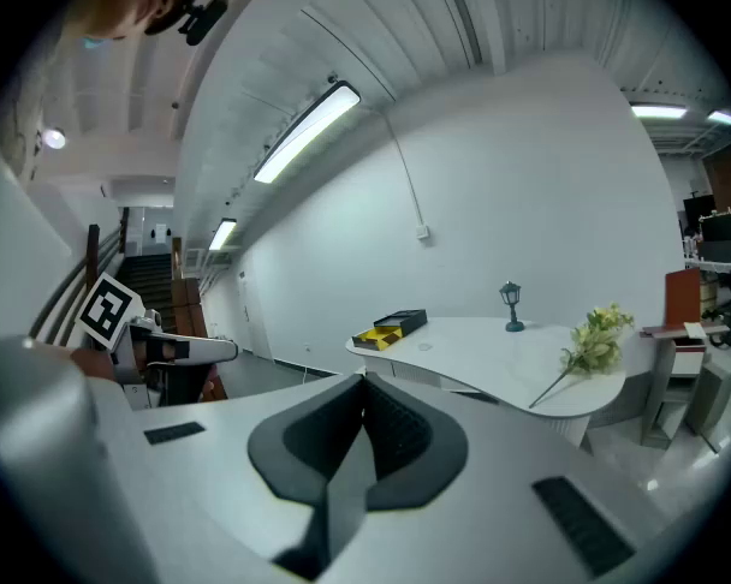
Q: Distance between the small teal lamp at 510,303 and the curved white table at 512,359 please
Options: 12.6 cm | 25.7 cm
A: 25.7 cm
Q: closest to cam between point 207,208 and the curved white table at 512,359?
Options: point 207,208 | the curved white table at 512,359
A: the curved white table at 512,359
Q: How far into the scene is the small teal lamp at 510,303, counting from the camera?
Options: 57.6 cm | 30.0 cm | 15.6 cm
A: 57.6 cm
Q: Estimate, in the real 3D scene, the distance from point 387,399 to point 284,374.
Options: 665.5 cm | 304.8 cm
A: 304.8 cm
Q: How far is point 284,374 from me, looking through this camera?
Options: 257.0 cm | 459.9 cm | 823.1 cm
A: 257.0 cm
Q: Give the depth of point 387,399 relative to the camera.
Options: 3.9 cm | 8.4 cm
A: 8.4 cm
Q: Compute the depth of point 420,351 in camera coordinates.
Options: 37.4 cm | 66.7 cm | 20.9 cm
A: 66.7 cm
